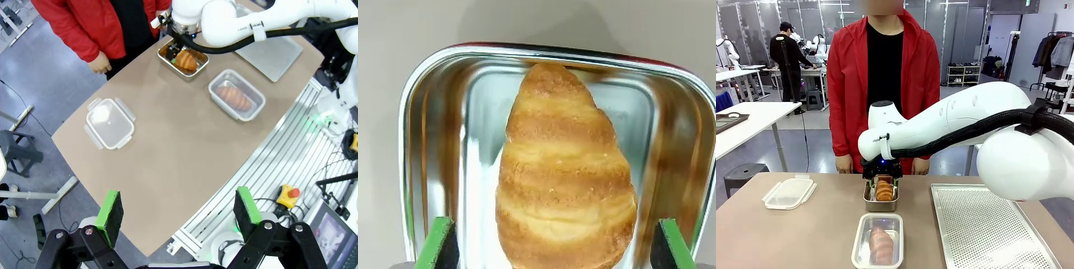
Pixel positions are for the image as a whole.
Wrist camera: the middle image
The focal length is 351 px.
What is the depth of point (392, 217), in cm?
19.8
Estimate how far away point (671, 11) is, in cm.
16.9
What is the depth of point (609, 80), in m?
0.174
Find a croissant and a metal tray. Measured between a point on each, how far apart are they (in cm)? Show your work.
Croissant: at (561, 192), depth ≈ 13.8 cm
Metal tray: at (430, 172), depth ≈ 15.6 cm
Gap across the image ≈ 6.1 cm
Depth gap = 15.6 - 13.8 = 1.8 cm
Distance = √(gap across the image² + depth gap²) = √(6.1² + 1.8²) = 6.4 cm
